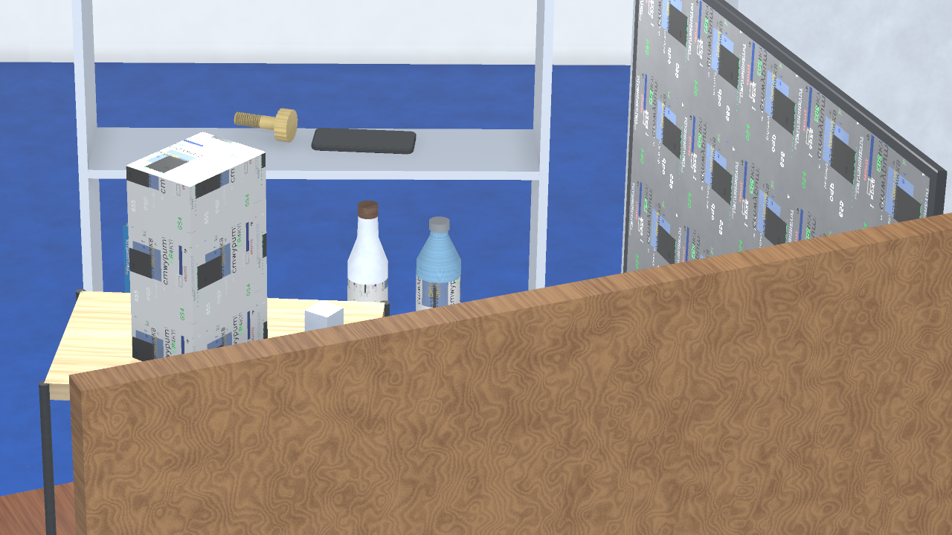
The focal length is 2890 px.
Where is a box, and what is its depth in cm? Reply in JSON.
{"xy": [197, 247], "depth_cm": 219.1}
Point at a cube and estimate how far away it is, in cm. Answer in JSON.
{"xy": [323, 316], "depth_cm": 229.2}
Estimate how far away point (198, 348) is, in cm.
222.6
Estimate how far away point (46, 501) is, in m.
2.265
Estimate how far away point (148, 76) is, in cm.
536.7
